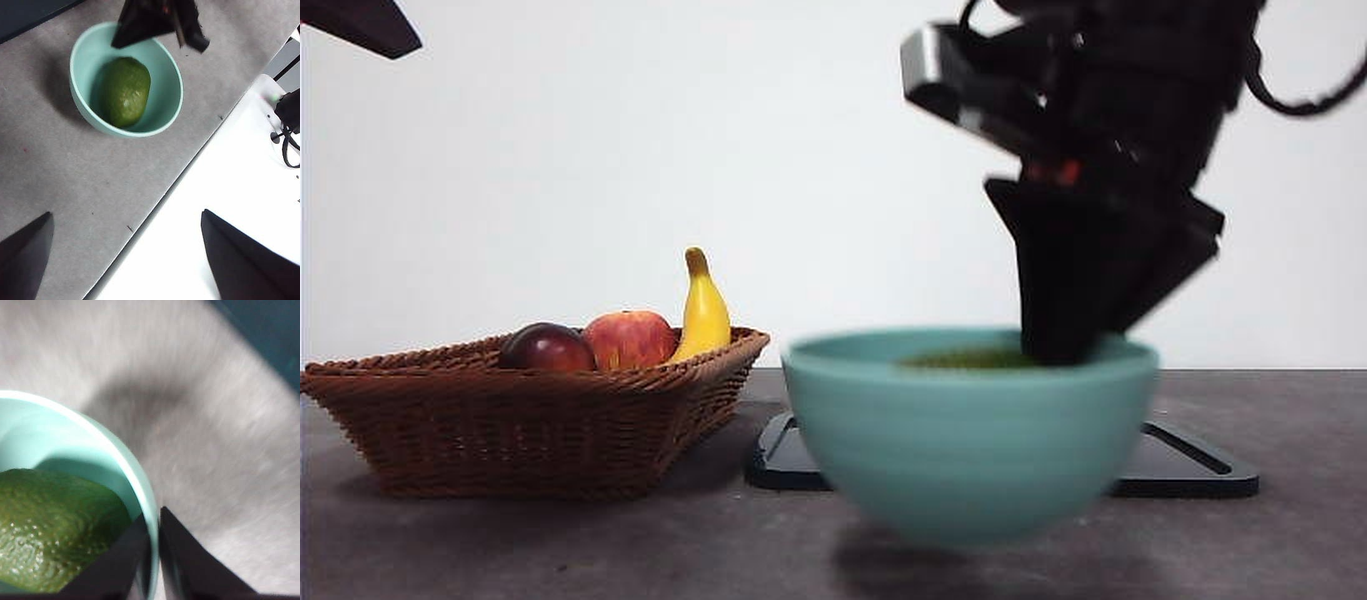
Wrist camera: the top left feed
<question>How far must the end effector travel sideways and vertically to aim directly at the avocado located at (125, 91)? Tell me briefly.</question>
<answer>4 millimeters to the left and 23 millimeters up, roughly.</answer>
<question>What forward distance along the gripper's pointing direction separates the fingertips from the avocado located at (125, 91)? Tell me briefly.</question>
<answer>Close to 205 millimeters.</answer>
